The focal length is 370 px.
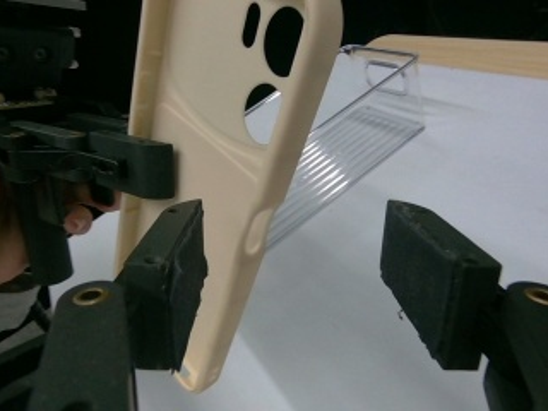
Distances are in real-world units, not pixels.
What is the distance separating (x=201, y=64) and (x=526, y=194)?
0.249 m

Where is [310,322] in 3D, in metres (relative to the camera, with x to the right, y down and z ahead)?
(0.025, 0.081, 0.258)

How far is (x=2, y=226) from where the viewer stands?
222 millimetres

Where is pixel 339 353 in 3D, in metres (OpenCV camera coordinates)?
(0.041, 0.093, 0.235)

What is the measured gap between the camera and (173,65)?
0.469 feet

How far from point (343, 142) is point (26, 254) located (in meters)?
0.298

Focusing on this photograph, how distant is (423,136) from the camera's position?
1.157ft

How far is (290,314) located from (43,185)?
0.581 ft

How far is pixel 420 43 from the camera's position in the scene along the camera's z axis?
0.529 meters

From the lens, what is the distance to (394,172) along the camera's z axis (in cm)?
33.4

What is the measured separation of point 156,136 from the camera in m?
0.158

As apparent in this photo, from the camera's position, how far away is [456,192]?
29.1 centimetres

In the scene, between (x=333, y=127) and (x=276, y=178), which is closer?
(x=276, y=178)

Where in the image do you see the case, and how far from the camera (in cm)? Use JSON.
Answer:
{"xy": [226, 129], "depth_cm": 12.6}

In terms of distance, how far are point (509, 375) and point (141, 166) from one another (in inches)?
5.15

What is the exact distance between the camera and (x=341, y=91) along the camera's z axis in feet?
1.562

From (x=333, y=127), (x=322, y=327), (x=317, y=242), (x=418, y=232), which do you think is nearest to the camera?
(x=418, y=232)

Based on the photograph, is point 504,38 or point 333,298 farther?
point 504,38
